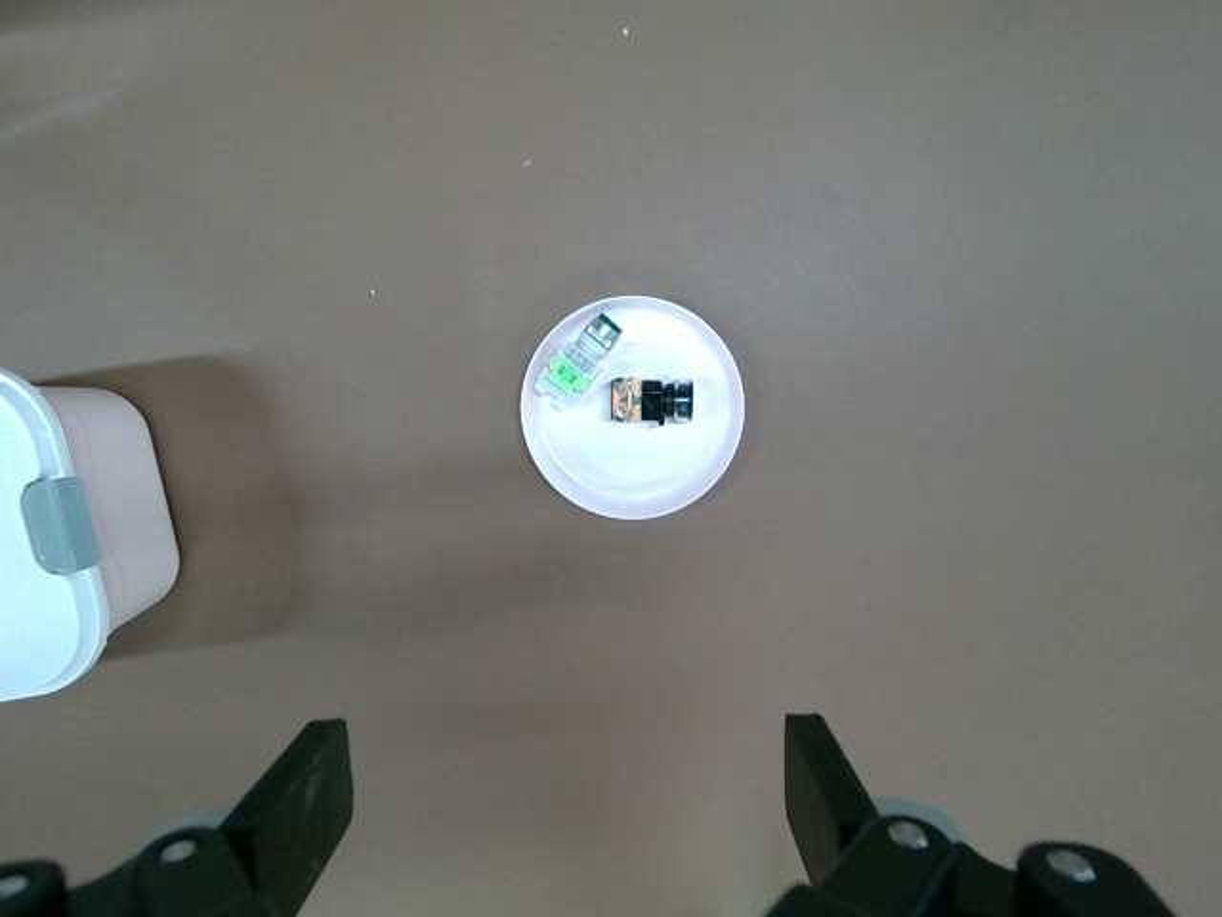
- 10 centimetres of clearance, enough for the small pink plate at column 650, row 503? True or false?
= false
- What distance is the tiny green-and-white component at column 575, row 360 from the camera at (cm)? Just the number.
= 59.4
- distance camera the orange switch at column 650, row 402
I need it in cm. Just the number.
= 60.1
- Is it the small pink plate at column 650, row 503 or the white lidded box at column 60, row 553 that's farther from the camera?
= small pink plate
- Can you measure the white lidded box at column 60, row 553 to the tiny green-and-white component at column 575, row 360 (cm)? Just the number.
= 38.6
